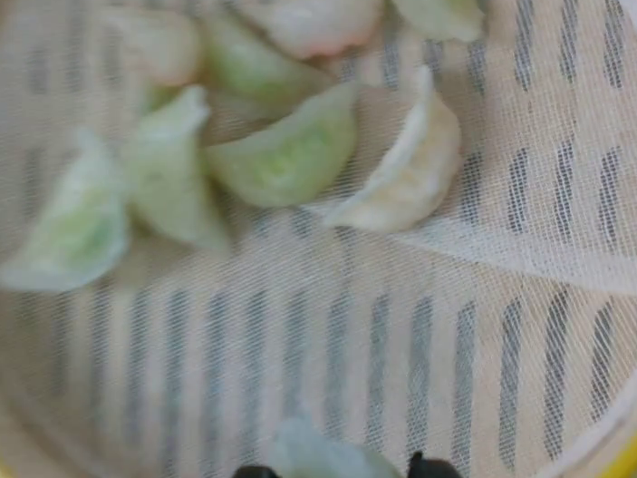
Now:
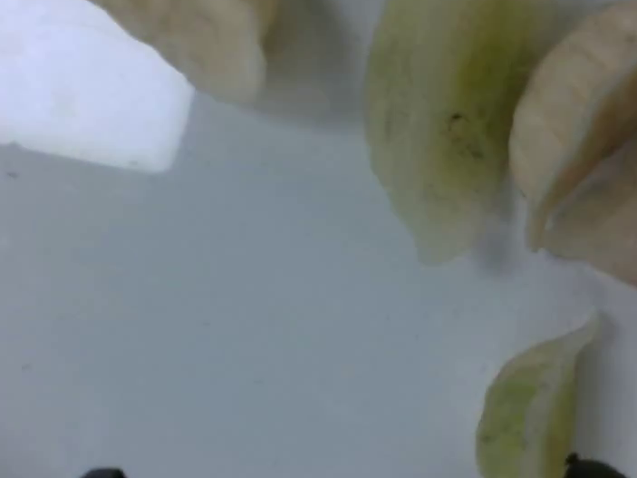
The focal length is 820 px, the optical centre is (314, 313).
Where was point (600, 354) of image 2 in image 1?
out of view
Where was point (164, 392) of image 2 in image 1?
out of view
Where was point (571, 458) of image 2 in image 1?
on the gripper
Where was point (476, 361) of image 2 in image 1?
out of view
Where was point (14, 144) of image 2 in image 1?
out of view
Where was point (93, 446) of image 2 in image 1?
out of view
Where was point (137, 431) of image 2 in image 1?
out of view
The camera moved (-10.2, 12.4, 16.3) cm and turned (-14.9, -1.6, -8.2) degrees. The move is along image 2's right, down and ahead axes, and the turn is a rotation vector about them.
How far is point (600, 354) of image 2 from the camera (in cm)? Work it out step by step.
Same point in image 1: out of view, so can't triangulate
Estimated depth ≈ 16.4 cm
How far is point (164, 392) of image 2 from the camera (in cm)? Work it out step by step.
Same point in image 1: out of view, so can't triangulate
Estimated depth ≈ 18.5 cm
